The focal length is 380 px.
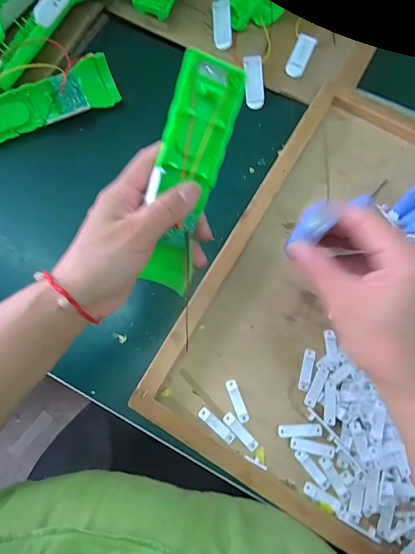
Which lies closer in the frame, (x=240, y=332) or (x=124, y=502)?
(x=124, y=502)

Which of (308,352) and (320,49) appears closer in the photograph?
(308,352)

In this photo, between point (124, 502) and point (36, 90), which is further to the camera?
point (36, 90)

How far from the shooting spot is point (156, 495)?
242mm

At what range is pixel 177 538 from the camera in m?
0.217

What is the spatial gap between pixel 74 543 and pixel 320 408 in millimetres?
223

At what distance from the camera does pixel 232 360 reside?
358 millimetres

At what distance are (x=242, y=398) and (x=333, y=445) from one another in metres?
0.086

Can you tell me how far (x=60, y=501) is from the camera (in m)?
0.223

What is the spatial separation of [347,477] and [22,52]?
52.7cm

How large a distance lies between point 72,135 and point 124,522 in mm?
393

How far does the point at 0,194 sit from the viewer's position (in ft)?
1.421

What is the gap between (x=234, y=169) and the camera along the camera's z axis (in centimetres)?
42.0

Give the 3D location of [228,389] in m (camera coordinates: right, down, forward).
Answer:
(0.019, 0.102, 0.345)

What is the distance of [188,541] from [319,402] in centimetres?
17.0

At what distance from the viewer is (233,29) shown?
0.461 metres

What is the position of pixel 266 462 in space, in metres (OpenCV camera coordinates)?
(0.052, 0.161, 0.330)

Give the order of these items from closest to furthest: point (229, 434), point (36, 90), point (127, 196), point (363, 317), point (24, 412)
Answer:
point (363, 317) < point (127, 196) < point (229, 434) < point (36, 90) < point (24, 412)

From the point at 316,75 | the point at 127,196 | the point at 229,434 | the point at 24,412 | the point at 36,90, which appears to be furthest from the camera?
the point at 24,412

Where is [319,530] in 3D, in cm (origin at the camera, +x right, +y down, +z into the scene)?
(8.9, 20.2, 30.3)

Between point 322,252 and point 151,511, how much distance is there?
19.1 centimetres

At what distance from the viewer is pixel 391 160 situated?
1.404ft

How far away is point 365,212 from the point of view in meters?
0.232
